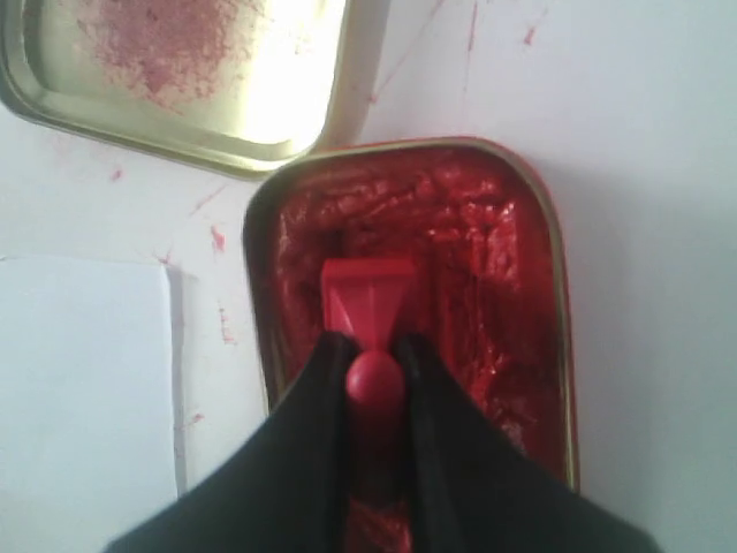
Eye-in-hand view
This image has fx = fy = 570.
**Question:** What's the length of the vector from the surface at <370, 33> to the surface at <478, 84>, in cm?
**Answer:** About 3 cm.

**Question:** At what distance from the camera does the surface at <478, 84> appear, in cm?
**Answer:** About 15 cm.

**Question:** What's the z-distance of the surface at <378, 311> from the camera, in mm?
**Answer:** About 112 mm.

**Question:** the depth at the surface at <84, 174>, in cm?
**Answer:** About 20 cm.

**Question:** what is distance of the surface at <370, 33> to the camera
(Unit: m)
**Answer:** About 0.16 m.

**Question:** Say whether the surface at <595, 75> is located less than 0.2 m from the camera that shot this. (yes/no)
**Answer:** Yes.

